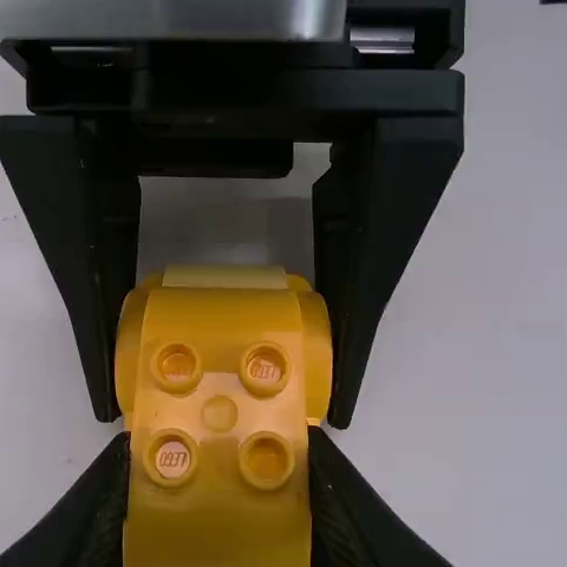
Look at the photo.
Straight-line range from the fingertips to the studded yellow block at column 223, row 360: 2.1 centimeters.
